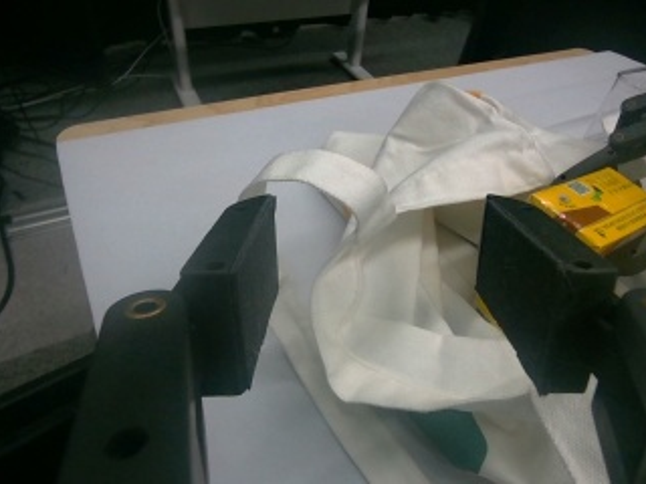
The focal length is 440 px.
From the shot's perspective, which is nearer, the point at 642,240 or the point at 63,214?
the point at 642,240

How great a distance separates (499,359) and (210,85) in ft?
6.051

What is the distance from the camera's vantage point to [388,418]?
233 mm

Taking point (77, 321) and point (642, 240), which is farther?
point (77, 321)

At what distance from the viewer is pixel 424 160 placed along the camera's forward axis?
266 mm

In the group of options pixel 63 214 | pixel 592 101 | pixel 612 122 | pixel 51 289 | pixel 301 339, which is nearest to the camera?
pixel 301 339

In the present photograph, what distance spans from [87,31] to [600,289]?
1.949 metres

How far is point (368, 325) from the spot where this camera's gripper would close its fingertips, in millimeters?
131

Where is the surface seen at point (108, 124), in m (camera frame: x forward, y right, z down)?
(0.440, -0.209, -0.115)

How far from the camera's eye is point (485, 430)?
0.200 metres

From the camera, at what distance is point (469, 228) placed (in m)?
0.319

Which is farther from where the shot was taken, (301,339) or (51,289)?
(51,289)

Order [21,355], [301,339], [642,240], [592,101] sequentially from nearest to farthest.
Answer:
1. [642,240]
2. [301,339]
3. [592,101]
4. [21,355]

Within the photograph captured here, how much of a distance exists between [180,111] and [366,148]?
21.9 centimetres

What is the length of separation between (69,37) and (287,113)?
161.6cm

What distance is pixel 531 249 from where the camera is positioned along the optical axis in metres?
0.082

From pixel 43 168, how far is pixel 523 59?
1.400 m

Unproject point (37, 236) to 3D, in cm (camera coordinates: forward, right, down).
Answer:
(124.5, -77.8, -1.4)

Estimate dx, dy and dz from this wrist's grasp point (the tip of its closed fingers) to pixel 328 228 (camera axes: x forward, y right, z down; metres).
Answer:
(0.230, -0.007, -0.005)

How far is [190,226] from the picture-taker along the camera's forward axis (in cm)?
32.6

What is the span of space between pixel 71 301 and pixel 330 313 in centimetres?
109.6

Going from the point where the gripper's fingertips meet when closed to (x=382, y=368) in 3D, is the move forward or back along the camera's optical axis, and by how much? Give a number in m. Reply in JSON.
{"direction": "forward", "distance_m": 0.107}

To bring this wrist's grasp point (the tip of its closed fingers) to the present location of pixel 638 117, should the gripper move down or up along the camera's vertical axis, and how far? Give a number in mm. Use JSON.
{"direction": "up", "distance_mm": 66}

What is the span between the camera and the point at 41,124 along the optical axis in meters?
1.551

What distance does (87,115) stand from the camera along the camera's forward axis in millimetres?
1618

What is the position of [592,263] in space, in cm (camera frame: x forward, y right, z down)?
(7.4, 4.7, 0.4)

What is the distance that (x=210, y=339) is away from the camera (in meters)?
0.079
